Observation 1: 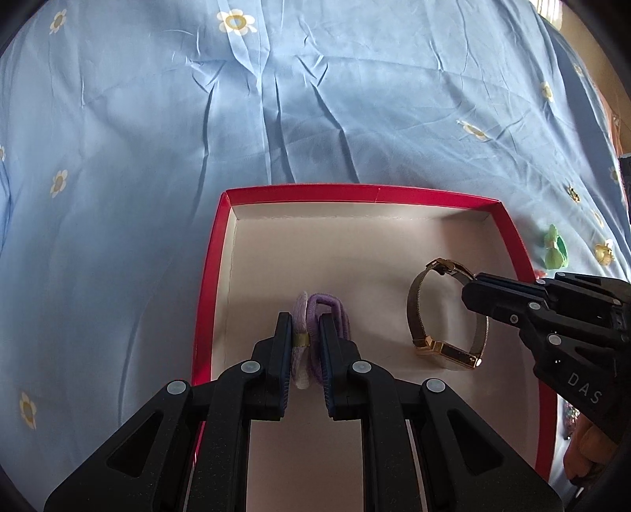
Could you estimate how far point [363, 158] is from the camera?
Close to 7.4 inches.
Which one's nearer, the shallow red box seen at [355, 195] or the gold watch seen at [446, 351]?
It's the gold watch.
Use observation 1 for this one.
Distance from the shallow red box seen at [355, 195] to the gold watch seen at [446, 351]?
Roughly 4.1 inches.
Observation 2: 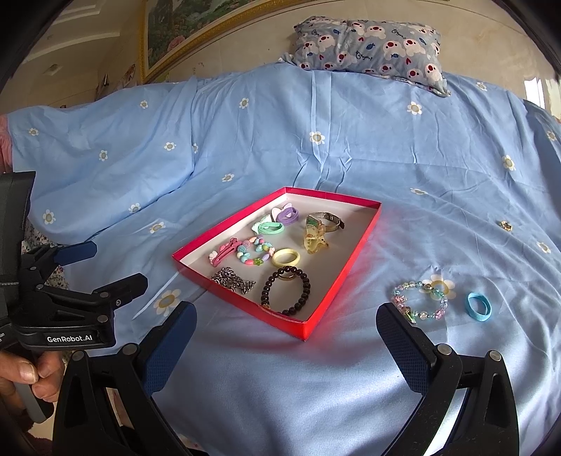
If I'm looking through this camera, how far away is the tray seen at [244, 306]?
7.6 inches.
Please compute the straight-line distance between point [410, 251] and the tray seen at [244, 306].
I get 8.8 inches.
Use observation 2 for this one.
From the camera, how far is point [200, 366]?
Close to 5.8 inches.
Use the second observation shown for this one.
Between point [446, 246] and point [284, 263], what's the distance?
Best guess: 9.2 inches.
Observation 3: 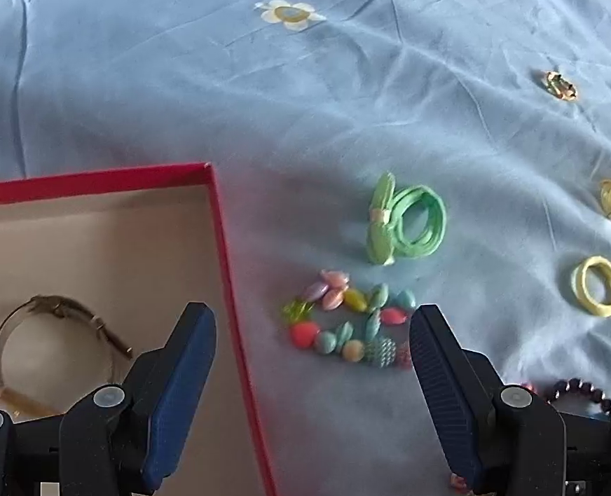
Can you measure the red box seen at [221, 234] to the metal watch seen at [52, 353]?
The distance is about 3.6 inches.
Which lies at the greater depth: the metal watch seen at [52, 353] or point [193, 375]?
The metal watch seen at [52, 353] sits farther back.
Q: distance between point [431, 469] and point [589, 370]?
4.0 inches
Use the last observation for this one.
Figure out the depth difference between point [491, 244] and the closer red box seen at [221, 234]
Roughly 1.3 inches.
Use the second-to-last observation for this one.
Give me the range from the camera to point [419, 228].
Around 11.6 inches.
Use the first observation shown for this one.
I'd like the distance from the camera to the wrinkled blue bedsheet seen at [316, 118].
Looks like 8.5 inches.
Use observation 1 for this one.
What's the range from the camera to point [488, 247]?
Depth: 5.9 inches.
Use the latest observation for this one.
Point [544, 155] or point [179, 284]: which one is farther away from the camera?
That would be point [544, 155].
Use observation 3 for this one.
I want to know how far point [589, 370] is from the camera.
Looks like 7.2 inches.
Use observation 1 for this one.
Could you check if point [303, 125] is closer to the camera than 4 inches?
No
